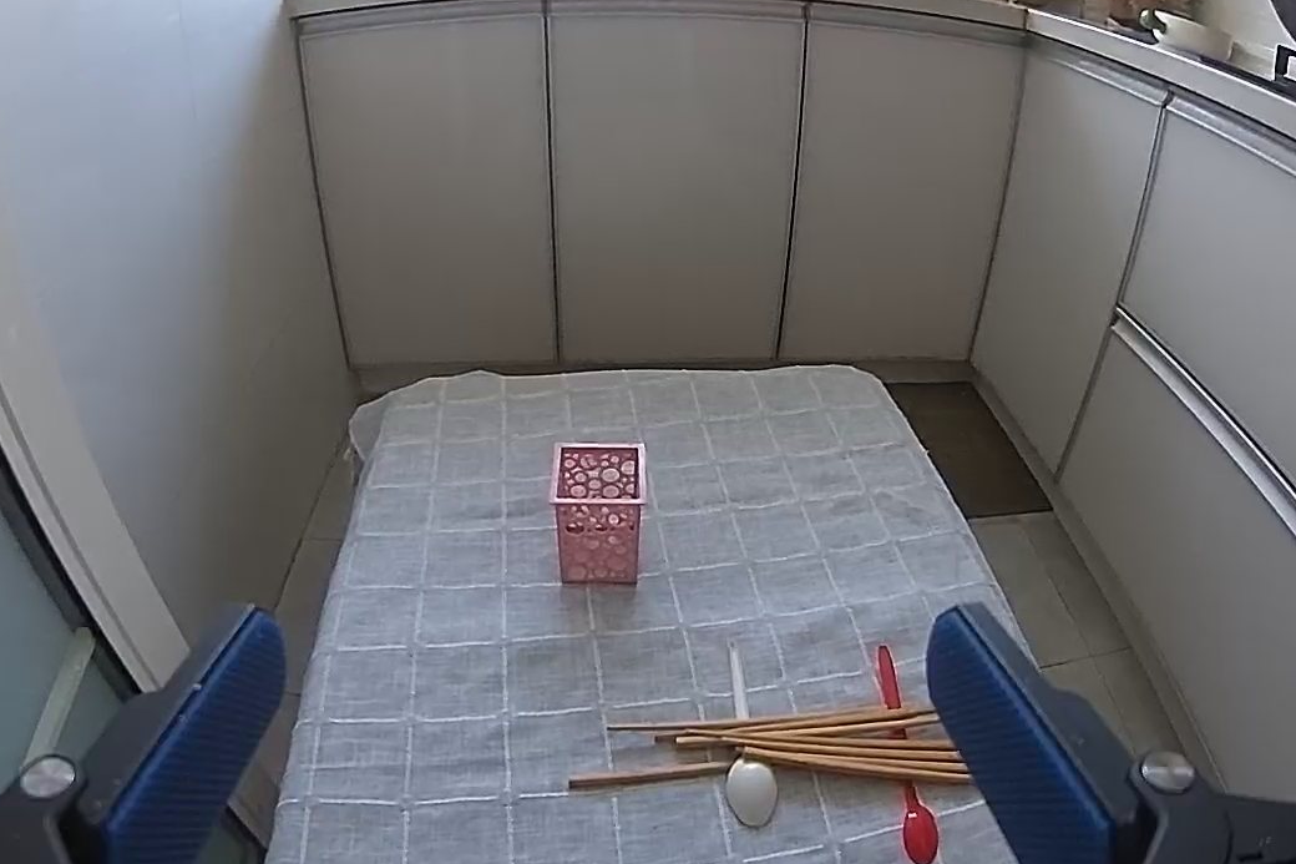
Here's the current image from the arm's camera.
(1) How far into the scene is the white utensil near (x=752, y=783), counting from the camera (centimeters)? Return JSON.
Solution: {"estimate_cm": 47.1}
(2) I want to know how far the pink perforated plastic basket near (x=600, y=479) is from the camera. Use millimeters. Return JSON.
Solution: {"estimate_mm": 648}
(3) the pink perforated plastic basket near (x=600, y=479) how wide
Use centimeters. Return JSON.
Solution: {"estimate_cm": 6.6}
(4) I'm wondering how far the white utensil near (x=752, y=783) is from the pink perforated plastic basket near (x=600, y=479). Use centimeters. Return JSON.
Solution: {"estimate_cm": 28.3}
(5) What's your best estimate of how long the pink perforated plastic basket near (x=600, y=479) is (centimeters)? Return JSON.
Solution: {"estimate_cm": 11.5}
